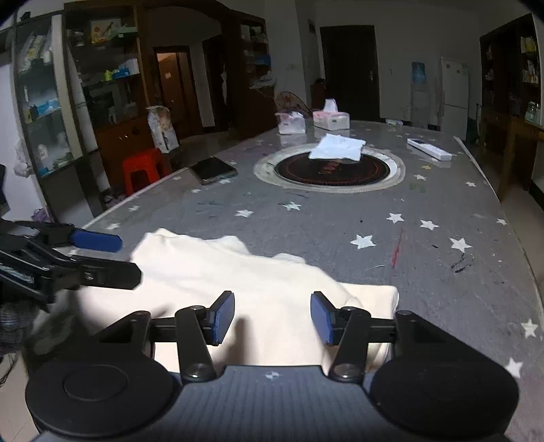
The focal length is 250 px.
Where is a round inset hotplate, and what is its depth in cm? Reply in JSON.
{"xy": [289, 168], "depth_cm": 50.9}
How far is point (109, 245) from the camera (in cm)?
22.2
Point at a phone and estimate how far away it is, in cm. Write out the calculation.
Pixel: (210, 169)
Edges: (194, 175), (229, 164)
Size in pixels = √((229 - 194)² + (175 - 164)²) = 37 px
Actual size ≈ 7.8 cm
Depth = focal length × actual size / size in pixels = 250 × 7.8 / 37 = 52.7 cm
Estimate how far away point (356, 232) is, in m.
0.28
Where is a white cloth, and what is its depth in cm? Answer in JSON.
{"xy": [333, 146], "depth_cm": 58.3}
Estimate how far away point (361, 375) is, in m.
0.05
